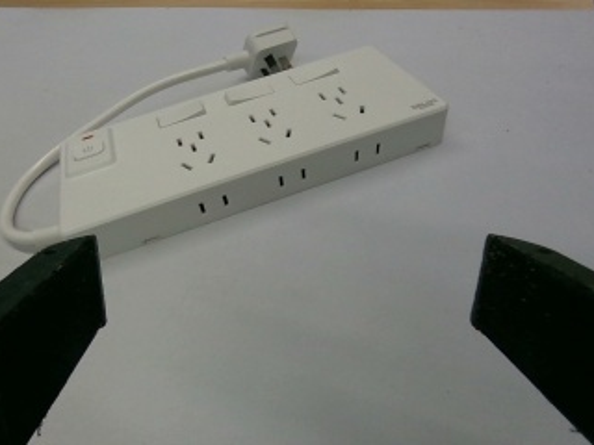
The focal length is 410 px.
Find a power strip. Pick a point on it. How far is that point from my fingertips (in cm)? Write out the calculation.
Where the fingertips would meet: pixel (281, 245), depth ≈ 11.2 cm
Power strip: pixel (164, 171), depth ≈ 21.4 cm
Forward = object depth - fingertip depth = 21.4 - 11.2 = 10.2 cm
Right of the fingertips ≈ -5.4 cm
Down from the fingertips ≈ -3.3 cm
Distance = √(forward² + right² + down²) = √(10.2² + (-5.4)² + (-3.3)²) = 12.0 cm
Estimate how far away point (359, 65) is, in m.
0.254
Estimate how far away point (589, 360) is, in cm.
6.7
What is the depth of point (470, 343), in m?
0.153
